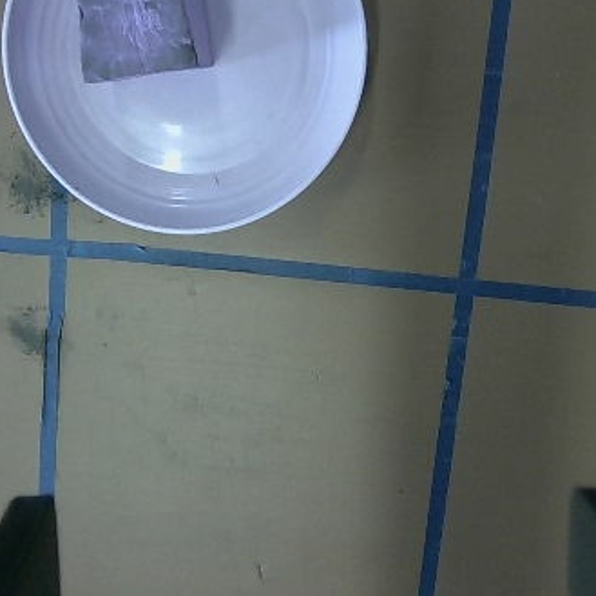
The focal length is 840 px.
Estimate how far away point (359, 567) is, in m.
0.515
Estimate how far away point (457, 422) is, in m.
0.495
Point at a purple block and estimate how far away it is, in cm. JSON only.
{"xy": [131, 11], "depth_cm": 41.4}
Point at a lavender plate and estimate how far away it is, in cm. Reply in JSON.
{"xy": [276, 80], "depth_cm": 47.0}
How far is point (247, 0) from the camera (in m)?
0.465
